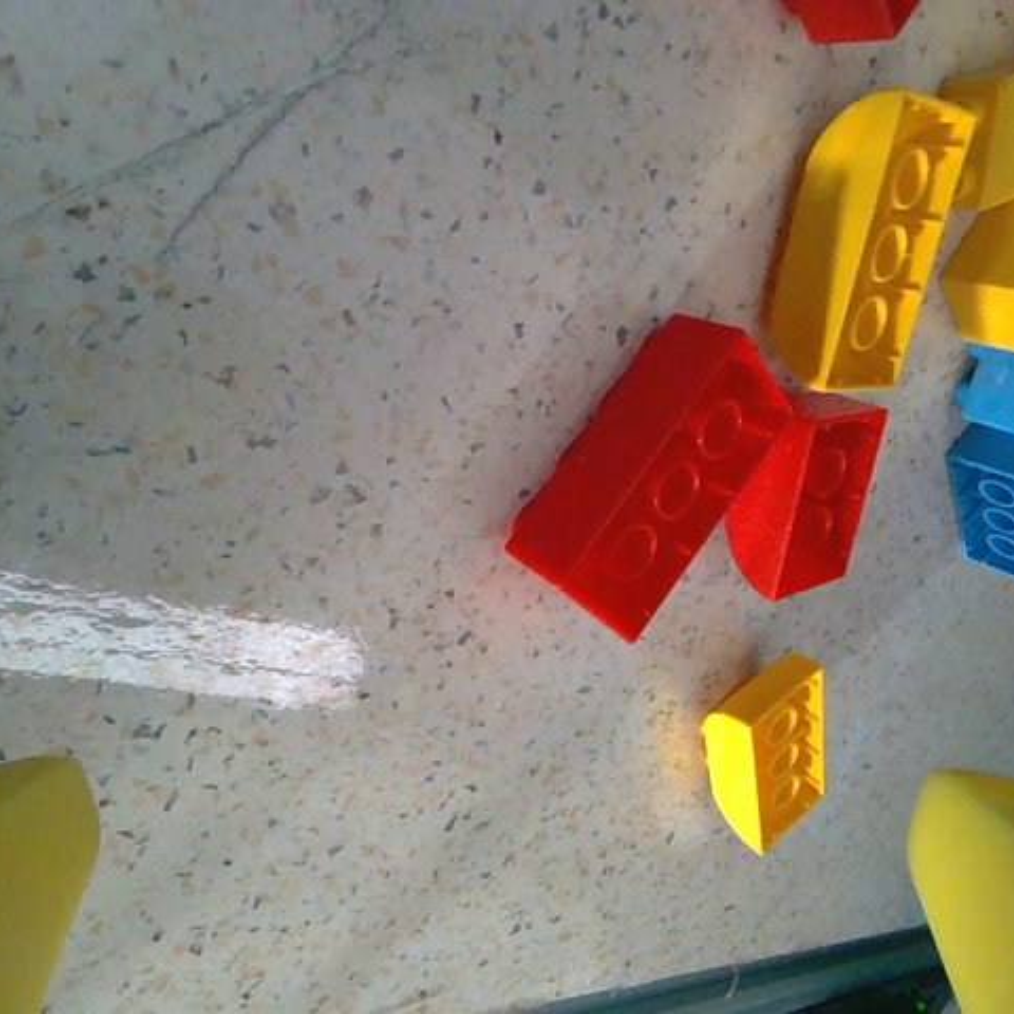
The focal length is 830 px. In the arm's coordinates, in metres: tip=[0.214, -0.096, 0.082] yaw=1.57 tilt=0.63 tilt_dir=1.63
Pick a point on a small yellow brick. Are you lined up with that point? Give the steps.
Small yellow brick: pixel (767, 750)
Going straight down, the gripper lands at: (259, 556)
Offset right in the picture ≈ 0.133 m
Offset up in the picture ≈ -0.096 m
Picture right, in the arm's axes = (cos(yaw), sin(yaw)) = (cos(1.57), sin(1.57)) = (0.001, 1.000)
Picture up, in the arm's axes = (-sin(yaw), cos(yaw)) = (-1.000, 0.001)
Move = offset right · picture right + offset up · picture up = 0.133 · (0.001, 1.000) + (-0.096) · (-1.000, 0.001) = (0.096, 0.133) m
Target = tip + move = (0.214, -0.096) + (0.096, 0.133) = (0.310, 0.037) m
Length of the move = √(0.096² + 0.133²) = 0.164 m
Lined up (within 0.02 m)? 0.164 ≥ 0.02, so no
